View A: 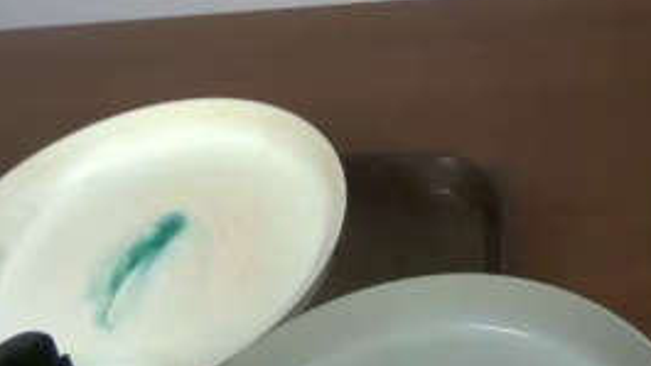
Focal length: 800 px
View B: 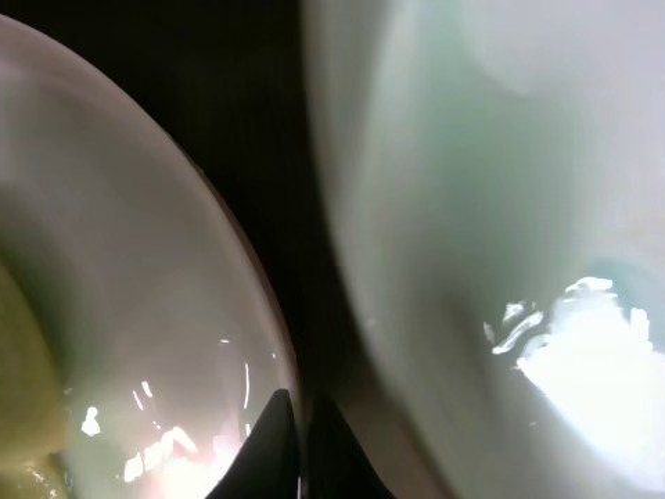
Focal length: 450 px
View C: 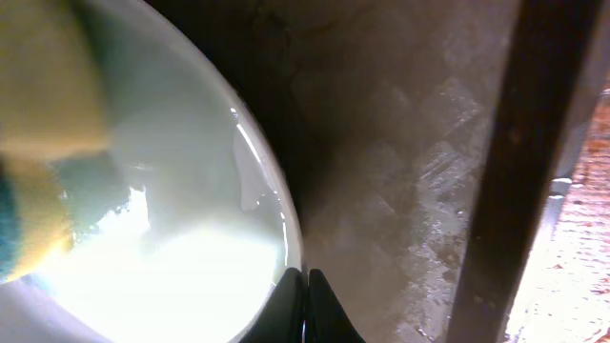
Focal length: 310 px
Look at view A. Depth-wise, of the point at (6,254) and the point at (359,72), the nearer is the point at (6,254).
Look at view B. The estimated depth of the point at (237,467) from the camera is 6.2 cm.
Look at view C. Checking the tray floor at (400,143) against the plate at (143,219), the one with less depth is the tray floor.
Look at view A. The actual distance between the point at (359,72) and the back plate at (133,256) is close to 20.9 cm.
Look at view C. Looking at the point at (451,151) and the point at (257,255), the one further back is the point at (257,255).
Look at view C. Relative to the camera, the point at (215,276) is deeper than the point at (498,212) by 2.9 cm.
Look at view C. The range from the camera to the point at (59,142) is 11.8 cm.
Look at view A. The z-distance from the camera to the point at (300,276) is 35.9 cm.
